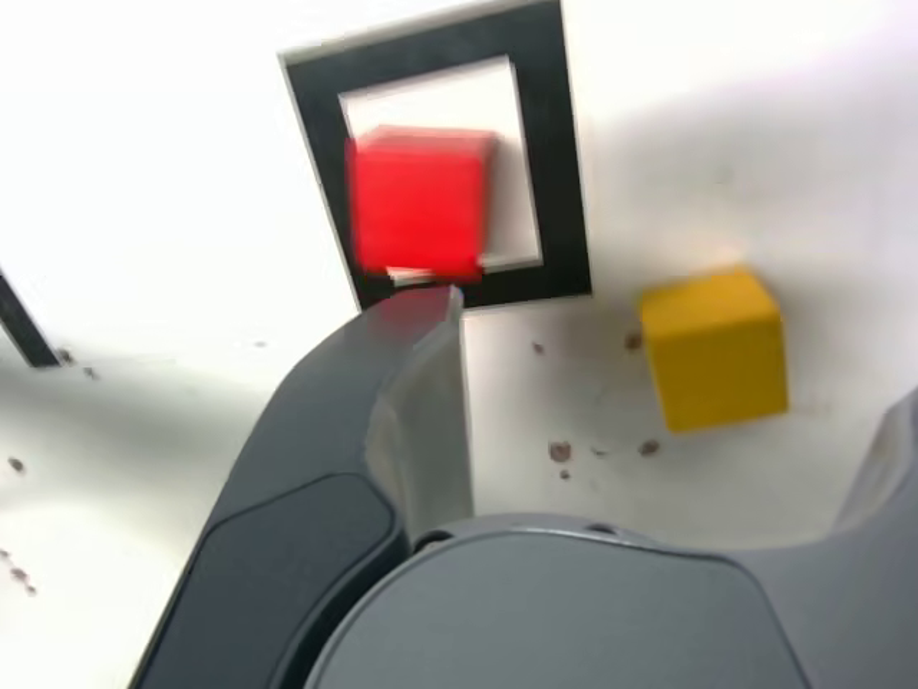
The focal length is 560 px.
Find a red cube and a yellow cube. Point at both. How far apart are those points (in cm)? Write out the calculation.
Red cube: pixel (419, 180), depth ≈ 16.8 cm
Yellow cube: pixel (712, 326), depth ≈ 17.6 cm
Offset in the image plane ≈ 10.2 cm
Depth offset = 17.6 - 16.8 = 0.8 cm
Straight-line distance = √(offset in the image plane² + depth offset²) = √(10.2² + 0.8²) = 10.2 cm
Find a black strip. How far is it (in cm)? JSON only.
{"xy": [527, 35], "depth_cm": 18.0}
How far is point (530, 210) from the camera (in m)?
0.207
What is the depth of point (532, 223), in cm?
20.9
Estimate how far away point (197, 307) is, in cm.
25.3
